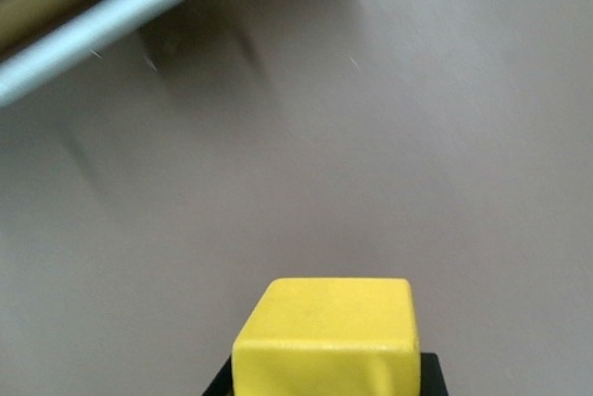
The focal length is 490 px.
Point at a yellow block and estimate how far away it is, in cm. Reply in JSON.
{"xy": [324, 352], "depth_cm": 12.6}
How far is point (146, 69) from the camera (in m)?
0.404
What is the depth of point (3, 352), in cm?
42.4
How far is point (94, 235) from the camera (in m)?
0.414
